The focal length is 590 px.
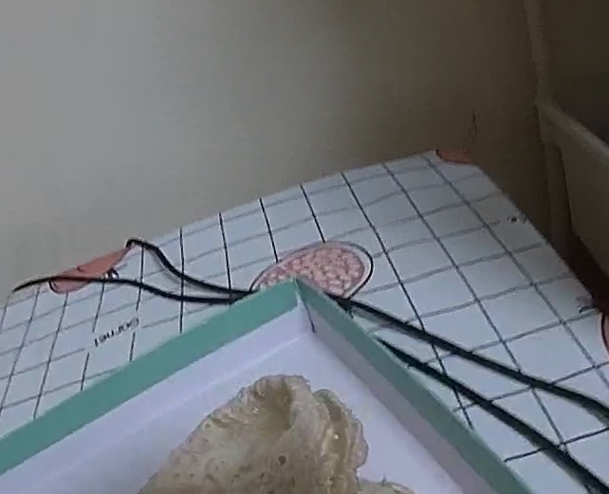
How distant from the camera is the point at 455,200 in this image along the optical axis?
34.5cm

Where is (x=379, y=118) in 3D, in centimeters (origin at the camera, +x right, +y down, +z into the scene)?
(5.7, -9.9, 43.5)

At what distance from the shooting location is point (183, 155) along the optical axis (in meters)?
0.429

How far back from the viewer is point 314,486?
0.114 metres

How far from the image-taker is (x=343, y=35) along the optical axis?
0.403 meters

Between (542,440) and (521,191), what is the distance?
32.1 cm

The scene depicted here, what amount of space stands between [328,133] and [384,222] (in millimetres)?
119

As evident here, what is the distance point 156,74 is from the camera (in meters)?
0.399

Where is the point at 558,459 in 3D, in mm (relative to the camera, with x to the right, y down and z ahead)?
(91, 69, 181)

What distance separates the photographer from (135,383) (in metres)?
0.249

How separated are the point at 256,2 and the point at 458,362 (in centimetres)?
28.3

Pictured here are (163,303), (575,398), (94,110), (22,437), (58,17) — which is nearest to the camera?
(575,398)

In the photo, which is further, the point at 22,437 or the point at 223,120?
the point at 223,120

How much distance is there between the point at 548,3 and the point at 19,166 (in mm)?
410

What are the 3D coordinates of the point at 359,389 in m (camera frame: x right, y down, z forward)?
(0.023, 0.059, 0.237)

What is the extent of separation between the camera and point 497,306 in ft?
0.847

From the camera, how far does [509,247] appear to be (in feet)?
0.961

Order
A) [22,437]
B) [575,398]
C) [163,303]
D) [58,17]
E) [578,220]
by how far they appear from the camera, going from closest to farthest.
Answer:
[575,398], [22,437], [163,303], [58,17], [578,220]

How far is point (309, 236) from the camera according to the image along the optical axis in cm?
35.2

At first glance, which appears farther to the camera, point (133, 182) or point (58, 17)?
point (133, 182)

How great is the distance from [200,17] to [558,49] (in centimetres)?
25.8

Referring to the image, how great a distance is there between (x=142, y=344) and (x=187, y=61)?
20.8 cm

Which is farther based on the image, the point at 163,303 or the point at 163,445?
the point at 163,303
